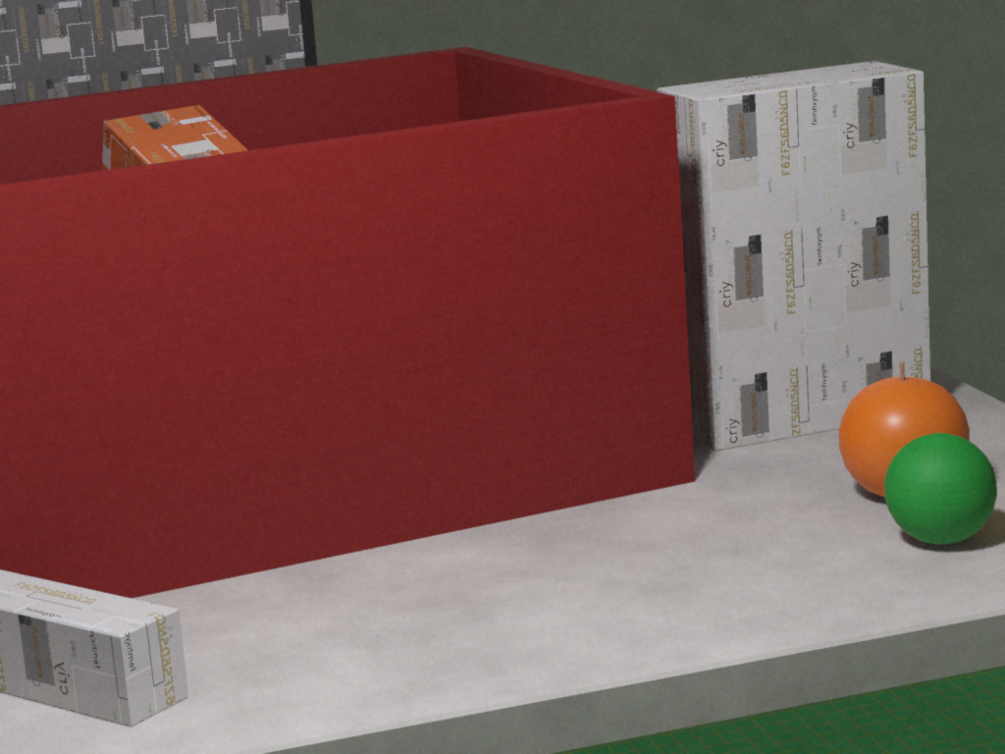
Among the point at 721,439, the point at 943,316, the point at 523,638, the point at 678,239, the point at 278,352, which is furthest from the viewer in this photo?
the point at 943,316

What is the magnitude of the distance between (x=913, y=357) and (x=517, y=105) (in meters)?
0.286

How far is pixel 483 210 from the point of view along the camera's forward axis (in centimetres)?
121.9

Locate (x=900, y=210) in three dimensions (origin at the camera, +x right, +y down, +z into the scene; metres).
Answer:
(0.235, -0.098, 1.363)

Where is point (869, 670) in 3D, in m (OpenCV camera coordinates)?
(0.171, 0.137, 1.074)

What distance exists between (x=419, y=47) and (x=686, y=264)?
10.053 feet

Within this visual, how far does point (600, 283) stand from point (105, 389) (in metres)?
0.277

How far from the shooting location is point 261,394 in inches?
46.93

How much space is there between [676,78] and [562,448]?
9.821ft

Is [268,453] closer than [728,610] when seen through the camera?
No

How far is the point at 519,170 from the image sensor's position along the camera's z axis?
1222mm

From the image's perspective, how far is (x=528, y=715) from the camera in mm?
1029

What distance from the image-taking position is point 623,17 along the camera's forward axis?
419.6cm

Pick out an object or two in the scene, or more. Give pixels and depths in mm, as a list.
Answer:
- ball [940,488]: 1149 mm

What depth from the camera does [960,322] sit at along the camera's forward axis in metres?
4.125

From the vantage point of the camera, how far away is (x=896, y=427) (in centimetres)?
121.8

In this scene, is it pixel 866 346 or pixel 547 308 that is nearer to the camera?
pixel 547 308

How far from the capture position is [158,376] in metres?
1.168
